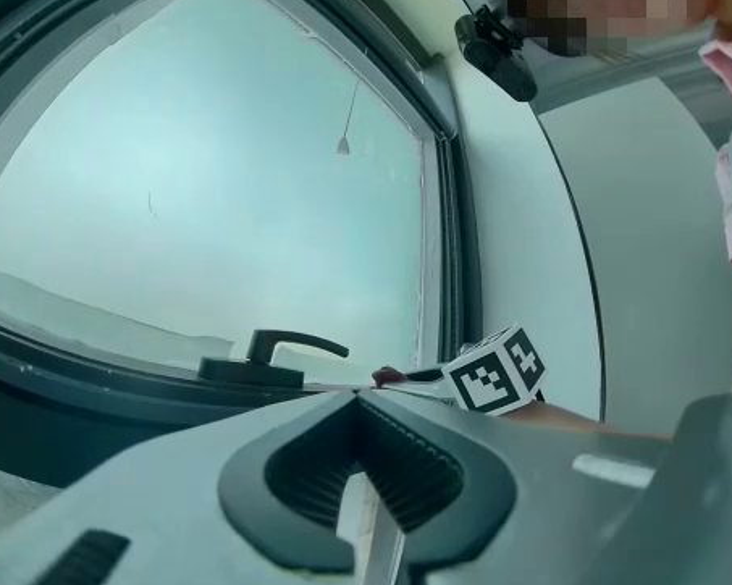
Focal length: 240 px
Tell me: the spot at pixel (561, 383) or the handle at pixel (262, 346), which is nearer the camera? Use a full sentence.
Of the spot at pixel (561, 383) and the handle at pixel (262, 346), nearest the camera position is the handle at pixel (262, 346).
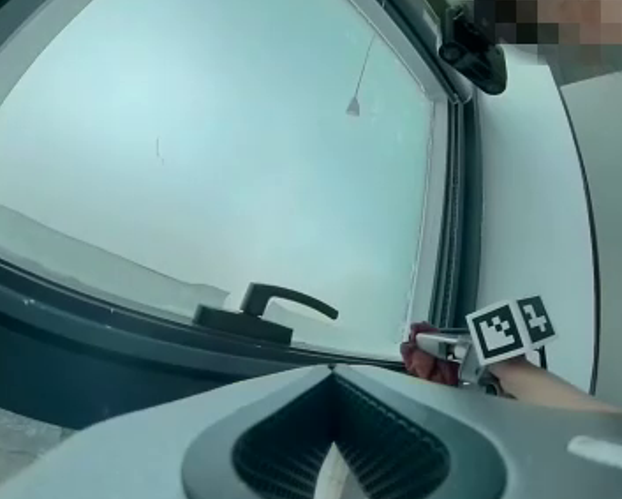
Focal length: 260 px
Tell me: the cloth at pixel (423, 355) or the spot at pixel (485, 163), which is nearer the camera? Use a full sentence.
Of the cloth at pixel (423, 355) and the spot at pixel (485, 163), nearest the camera position is the cloth at pixel (423, 355).
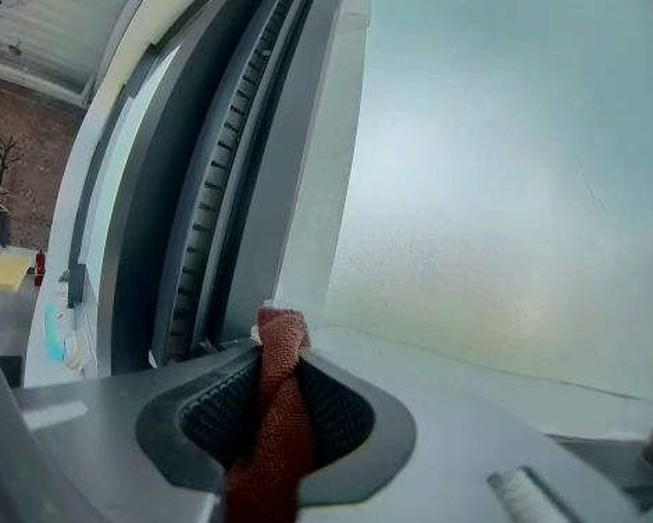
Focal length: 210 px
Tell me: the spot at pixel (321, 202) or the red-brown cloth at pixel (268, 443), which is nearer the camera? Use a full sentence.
Of the spot at pixel (321, 202) and the red-brown cloth at pixel (268, 443), nearest the camera position is the red-brown cloth at pixel (268, 443).
